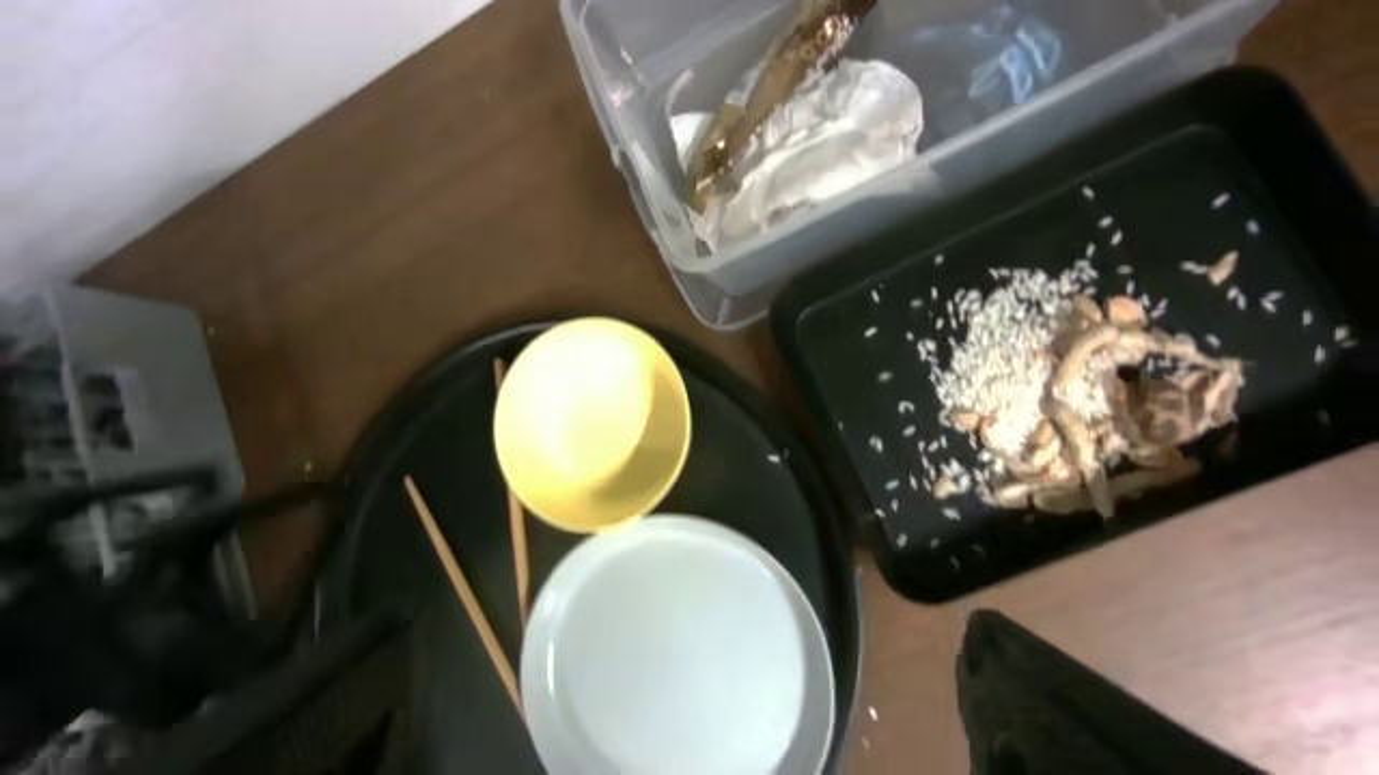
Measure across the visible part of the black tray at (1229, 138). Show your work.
True size ≈ 19.5 cm
Edge pixels: (1028, 168), (1174, 514)
Size in pixels = sqrt((1174 - 1028)^2 + (514 - 168)^2) = 376 px
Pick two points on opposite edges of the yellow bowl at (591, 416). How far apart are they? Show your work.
True size ≈ 12.2 cm
Edge pixels: (592, 319), (592, 530)
Size in pixels = 530 - 319 = 211 px
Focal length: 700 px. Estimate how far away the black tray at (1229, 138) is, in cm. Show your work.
Distance from the camera = focal length * true size / size in pixels = 700 * 19.5 / 376 = 36.3 cm
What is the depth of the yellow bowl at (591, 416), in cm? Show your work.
Distance from the camera = focal length * true size / size in pixels = 700 * 12.2 / 211 = 40.5 cm
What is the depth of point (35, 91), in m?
0.44
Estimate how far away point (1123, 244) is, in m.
0.38
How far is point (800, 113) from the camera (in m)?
0.40
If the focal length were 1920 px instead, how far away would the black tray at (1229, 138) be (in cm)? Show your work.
Distance from the camera = focal length * true size / size in pixels = 1920 * 19.5 / 376 = 99.6 cm
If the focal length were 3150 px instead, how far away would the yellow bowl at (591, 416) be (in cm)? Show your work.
Distance from the camera = focal length * true size / size in pixels = 3150 * 12.2 / 211 = 182.1 cm
